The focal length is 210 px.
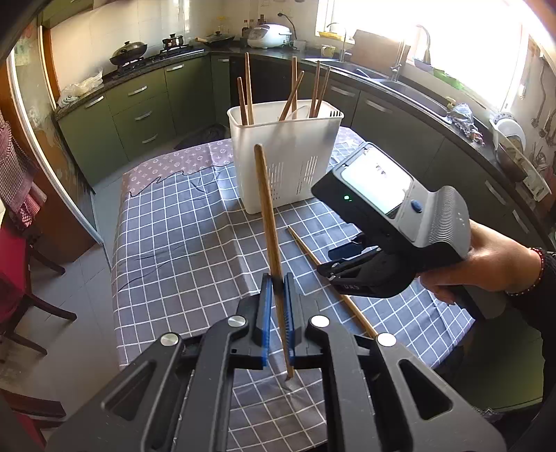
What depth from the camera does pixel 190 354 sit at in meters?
0.07

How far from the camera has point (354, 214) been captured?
138 millimetres

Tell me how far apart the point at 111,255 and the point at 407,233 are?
142.0 cm

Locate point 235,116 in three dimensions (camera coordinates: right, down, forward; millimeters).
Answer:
(-52, -141, 241)

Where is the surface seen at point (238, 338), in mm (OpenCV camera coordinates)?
(-15, 43, 74)

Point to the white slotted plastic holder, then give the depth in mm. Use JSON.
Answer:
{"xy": [288, 163], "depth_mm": 274}

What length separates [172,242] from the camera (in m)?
0.30

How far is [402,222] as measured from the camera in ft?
0.41

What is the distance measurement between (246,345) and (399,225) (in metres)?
0.11

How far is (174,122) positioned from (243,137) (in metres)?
1.69

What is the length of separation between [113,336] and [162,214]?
95.6 cm

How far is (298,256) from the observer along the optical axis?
29.9 cm

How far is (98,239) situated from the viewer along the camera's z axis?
39.08 inches

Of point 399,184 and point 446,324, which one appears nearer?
point 399,184

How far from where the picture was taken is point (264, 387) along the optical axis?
194mm

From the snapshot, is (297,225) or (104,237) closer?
(297,225)

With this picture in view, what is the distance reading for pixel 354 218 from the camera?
0.457ft

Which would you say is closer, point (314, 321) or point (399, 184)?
point (314, 321)
